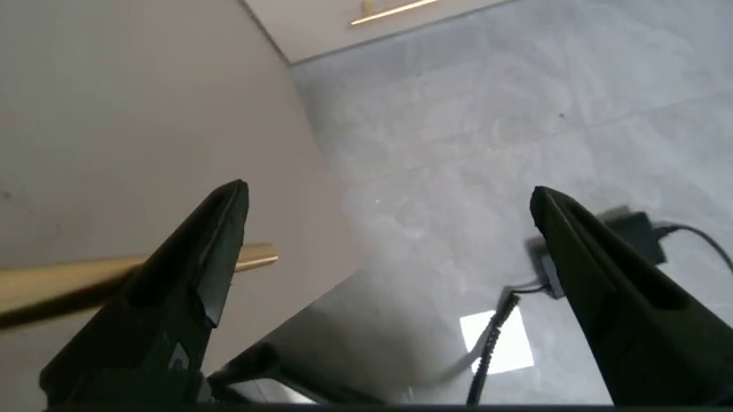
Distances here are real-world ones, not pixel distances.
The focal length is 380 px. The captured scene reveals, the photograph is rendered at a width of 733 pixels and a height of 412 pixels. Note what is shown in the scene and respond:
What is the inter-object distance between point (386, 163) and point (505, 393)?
50.1cm

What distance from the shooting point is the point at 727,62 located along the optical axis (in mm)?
663

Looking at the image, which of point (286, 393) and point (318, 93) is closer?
point (286, 393)

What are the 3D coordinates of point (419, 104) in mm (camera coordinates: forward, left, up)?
(742, -109, 200)

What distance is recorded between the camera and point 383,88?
749 mm

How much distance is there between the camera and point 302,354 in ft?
2.51

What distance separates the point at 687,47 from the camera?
67.1 cm

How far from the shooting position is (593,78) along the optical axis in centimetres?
69.2

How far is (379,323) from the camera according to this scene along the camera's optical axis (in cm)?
74.2

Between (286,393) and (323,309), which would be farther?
(323,309)

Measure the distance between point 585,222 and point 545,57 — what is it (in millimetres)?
728

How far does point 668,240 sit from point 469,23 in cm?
53.8

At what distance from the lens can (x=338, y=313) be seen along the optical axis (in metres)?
0.75

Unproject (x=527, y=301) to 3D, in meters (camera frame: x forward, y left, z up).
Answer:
(0.692, -0.302, -0.179)

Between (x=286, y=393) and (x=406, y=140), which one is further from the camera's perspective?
(x=406, y=140)

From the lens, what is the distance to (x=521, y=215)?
71.8cm

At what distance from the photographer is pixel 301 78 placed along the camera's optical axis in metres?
0.76

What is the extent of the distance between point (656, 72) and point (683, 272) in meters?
0.36

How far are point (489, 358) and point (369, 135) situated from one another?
19.06 inches

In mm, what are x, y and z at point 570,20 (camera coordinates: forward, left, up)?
(700, -389, 350)

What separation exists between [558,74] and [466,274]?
415mm
